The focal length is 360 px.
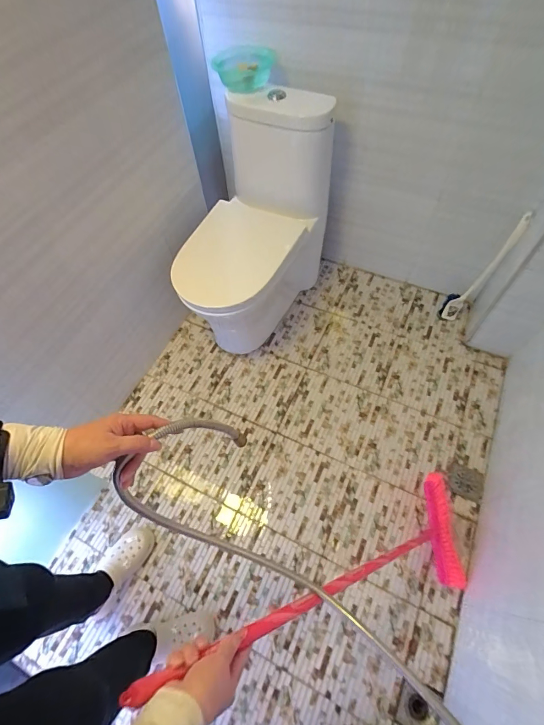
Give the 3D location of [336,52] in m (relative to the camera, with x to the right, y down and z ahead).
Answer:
(0.195, -0.938, 1.058)

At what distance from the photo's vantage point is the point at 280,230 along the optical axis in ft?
4.367

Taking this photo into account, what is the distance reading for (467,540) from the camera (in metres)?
1.096

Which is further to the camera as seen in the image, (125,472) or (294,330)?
(294,330)

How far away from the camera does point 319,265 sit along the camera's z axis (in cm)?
158.6

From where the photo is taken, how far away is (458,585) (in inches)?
40.86

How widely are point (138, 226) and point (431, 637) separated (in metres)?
1.476

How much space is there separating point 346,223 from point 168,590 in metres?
1.454

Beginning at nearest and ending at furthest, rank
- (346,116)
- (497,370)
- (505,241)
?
(346,116)
(505,241)
(497,370)

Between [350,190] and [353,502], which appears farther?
[350,190]

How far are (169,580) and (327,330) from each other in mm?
1036

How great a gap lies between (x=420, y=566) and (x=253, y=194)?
54.59 inches

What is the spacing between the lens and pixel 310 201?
1.341m

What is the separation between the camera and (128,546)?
1.089 m

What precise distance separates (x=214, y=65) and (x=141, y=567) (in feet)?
5.059

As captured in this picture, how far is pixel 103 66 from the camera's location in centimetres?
80.0

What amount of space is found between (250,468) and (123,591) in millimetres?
510

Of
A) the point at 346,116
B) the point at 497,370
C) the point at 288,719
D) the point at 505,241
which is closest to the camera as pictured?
the point at 288,719

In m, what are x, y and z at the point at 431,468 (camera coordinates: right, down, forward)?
(0.527, 0.351, 1.208)

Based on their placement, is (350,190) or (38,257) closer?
(38,257)

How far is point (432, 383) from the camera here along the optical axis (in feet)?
4.458

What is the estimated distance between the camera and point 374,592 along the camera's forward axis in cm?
105.4

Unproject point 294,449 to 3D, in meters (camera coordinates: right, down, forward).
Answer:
(0.080, 0.302, 1.268)
